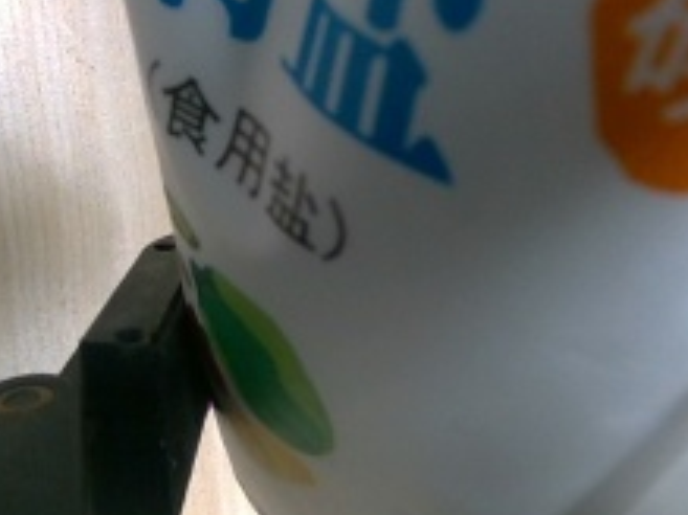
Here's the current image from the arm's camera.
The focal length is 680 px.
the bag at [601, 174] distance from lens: 4.5 cm.
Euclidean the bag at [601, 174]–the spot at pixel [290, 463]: 4.7 cm.
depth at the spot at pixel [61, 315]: 15.4 cm.
